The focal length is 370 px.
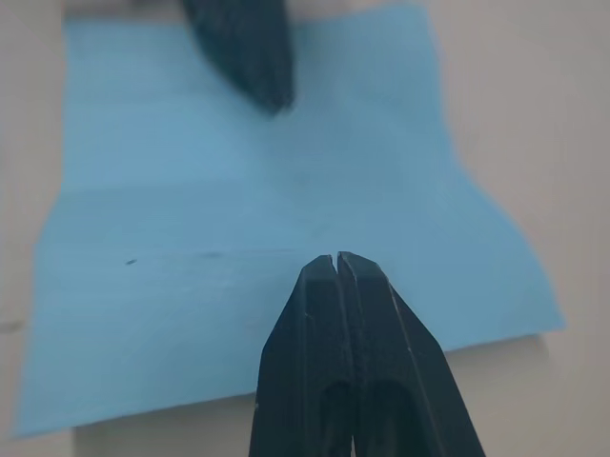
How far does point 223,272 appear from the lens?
9.9 cm

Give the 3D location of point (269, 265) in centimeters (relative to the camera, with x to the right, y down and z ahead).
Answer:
(-1.0, 1.1, 10.2)

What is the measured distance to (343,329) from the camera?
0.065m

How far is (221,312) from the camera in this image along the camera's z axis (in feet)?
0.308

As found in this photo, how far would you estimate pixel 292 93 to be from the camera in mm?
132

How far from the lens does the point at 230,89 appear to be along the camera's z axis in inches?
5.38

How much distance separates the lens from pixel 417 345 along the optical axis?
0.211ft

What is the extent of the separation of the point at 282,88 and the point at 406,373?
0.335 feet

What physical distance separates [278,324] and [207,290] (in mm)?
33

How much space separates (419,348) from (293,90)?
0.326 ft

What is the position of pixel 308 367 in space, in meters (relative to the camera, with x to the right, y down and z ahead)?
(0.000, 0.022, 0.059)

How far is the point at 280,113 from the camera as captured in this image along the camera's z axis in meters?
0.135

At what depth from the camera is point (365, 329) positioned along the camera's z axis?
0.065 meters

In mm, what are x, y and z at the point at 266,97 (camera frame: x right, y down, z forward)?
(-13, -44, 129)

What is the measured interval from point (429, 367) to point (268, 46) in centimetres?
11.1

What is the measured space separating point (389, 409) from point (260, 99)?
0.355ft

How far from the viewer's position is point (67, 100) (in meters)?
0.125
